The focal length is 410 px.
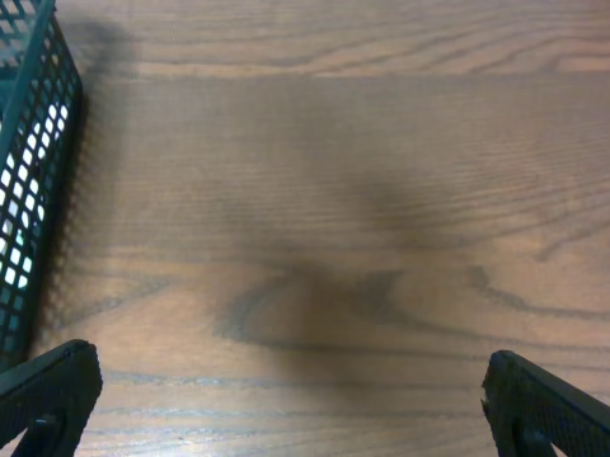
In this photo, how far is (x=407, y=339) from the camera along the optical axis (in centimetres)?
26.8

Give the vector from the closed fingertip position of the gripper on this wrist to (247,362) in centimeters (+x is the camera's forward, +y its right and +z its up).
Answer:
(16.2, -3.2, -4.9)

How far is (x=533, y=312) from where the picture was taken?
0.280m

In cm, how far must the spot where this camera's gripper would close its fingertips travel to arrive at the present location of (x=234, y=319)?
18.0

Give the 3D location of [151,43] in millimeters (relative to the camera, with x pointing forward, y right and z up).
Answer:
(368, -140, 169)

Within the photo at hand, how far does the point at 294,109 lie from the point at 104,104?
0.158 meters

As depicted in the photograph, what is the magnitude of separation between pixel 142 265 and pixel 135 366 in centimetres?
6.6

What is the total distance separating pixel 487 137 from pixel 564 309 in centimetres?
14.3

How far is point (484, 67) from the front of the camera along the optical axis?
14.71 inches

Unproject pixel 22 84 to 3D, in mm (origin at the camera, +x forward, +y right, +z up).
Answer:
(236, -168, 86)

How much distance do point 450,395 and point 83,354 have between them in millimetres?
227

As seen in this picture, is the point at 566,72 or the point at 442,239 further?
the point at 566,72

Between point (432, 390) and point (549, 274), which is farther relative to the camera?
point (549, 274)

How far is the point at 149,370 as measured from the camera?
252 millimetres

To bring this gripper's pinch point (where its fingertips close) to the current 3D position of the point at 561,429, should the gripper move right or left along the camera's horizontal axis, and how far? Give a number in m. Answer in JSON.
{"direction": "right", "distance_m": 0.048}

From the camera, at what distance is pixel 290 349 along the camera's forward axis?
262mm

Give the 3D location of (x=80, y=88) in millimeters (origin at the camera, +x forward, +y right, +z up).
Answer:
(334, -187, 117)

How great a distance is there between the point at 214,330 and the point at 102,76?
24.5cm

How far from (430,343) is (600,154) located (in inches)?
8.60

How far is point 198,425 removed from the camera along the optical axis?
0.240 meters

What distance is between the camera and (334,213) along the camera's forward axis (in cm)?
30.4

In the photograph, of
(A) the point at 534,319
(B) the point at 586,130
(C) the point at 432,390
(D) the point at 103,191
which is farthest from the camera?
(B) the point at 586,130

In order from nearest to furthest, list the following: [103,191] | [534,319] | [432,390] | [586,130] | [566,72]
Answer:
[432,390], [534,319], [103,191], [586,130], [566,72]

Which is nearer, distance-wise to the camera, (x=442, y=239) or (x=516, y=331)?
(x=516, y=331)

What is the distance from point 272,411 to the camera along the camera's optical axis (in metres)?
0.246

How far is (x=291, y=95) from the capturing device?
34.9cm

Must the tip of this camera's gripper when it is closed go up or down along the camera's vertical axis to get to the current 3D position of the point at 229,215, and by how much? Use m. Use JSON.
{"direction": "up", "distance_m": 0.044}
